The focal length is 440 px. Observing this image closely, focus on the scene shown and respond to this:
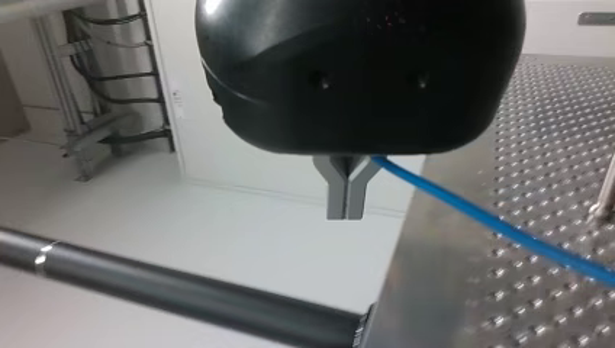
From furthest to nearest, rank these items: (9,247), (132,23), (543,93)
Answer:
(132,23) > (543,93) > (9,247)

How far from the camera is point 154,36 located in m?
1.48

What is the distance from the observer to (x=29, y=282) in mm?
1326

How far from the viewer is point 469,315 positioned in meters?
0.24

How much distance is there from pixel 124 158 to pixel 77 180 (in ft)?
0.73

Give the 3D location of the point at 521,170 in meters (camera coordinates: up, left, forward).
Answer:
(0.015, -0.178, 0.377)

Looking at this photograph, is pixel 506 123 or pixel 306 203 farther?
pixel 306 203

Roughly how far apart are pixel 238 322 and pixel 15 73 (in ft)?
7.85

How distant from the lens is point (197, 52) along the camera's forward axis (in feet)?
4.77

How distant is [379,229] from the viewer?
1449 mm

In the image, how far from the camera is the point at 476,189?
13.85 inches

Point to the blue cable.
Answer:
[501, 229]

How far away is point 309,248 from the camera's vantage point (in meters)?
1.37

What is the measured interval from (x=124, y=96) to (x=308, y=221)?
1021mm

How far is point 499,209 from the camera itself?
326 mm

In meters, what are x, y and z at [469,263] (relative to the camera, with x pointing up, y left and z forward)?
(-0.047, -0.098, 0.275)

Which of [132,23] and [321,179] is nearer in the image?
[321,179]

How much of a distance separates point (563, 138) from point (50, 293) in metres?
1.36
